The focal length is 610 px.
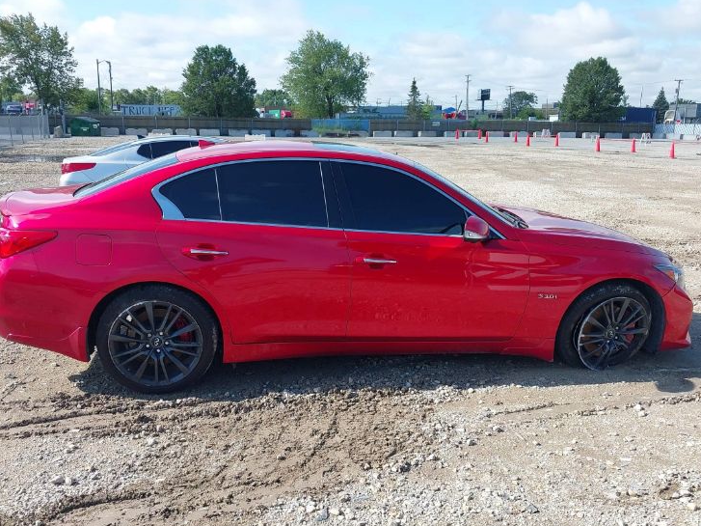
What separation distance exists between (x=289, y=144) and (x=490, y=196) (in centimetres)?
1148

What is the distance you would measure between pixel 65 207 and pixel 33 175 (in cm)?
1751

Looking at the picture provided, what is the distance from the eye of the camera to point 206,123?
68308 millimetres

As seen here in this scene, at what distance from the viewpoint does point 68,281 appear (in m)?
4.17

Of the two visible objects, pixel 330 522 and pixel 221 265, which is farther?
pixel 221 265

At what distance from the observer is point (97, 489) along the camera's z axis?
333cm

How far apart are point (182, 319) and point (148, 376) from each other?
0.51m

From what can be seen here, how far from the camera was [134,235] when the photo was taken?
4211 millimetres

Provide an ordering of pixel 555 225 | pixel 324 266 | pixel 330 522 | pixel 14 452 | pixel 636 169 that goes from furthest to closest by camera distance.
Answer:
pixel 636 169 → pixel 555 225 → pixel 324 266 → pixel 14 452 → pixel 330 522

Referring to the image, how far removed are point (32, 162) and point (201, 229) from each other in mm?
23797

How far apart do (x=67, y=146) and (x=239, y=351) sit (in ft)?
127

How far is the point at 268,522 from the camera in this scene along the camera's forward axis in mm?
3052

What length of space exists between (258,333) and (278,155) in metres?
1.31

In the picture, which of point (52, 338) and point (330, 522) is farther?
point (52, 338)

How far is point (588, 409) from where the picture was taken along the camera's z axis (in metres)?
4.27

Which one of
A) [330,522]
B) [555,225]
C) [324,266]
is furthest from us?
[555,225]

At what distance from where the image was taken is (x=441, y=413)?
13.8 feet

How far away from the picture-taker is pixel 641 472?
3.50 m

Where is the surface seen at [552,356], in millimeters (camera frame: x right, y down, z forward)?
(1626, 751, 4898)

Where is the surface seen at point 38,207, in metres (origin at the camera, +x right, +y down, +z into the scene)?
(-2.20, -0.39, 4.36)

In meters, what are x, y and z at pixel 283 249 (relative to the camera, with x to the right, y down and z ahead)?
(-0.47, -0.09, 4.33)

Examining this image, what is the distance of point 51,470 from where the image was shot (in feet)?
11.5

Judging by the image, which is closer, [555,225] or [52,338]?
[52,338]
